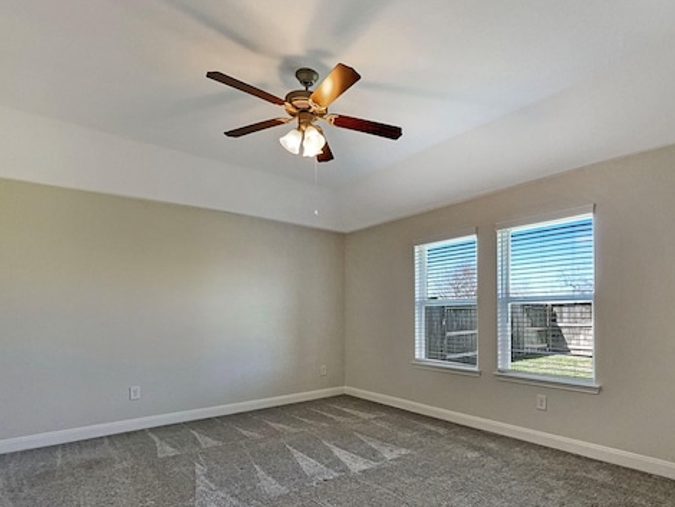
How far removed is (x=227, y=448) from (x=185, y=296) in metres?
1.80

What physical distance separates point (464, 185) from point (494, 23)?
2.02 metres

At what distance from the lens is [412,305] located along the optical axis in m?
4.99

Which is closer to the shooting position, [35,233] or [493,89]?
[493,89]

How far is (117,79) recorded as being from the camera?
3.07 meters

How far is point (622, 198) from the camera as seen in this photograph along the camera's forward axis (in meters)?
3.09

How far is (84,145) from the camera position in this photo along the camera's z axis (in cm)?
395

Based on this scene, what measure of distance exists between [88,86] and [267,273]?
9.06ft

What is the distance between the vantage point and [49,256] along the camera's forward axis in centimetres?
406

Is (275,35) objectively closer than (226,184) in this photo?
Yes

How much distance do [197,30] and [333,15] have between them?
0.80m

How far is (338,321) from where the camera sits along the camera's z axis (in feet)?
19.5

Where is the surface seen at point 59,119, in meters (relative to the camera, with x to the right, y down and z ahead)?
(-2.29, -1.10, 3.74)

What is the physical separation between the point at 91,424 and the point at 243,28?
149 inches

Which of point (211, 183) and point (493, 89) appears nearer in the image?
point (493, 89)

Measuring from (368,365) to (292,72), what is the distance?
388 centimetres

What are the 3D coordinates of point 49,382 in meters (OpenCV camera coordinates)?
(-2.59, 1.19, 3.94)

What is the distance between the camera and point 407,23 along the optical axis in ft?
7.67

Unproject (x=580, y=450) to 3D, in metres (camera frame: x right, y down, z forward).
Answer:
(2.00, 1.61, 3.14)

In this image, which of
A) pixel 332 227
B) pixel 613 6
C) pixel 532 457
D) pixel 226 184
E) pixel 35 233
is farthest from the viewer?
pixel 332 227

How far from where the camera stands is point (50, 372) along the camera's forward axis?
3.95m

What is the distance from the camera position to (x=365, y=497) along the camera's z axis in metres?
2.59

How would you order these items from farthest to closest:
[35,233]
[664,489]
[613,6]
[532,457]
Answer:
[35,233] → [532,457] → [664,489] → [613,6]
